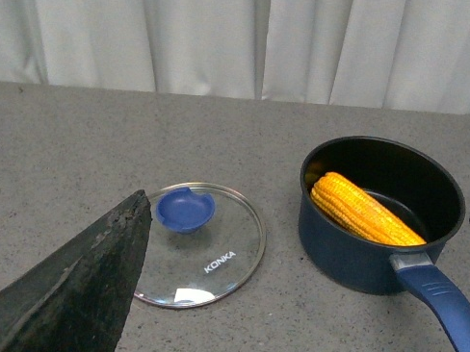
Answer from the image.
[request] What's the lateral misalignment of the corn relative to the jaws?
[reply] It comes to 2.8 in right.
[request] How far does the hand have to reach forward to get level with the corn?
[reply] About 9.8 in, forward only.
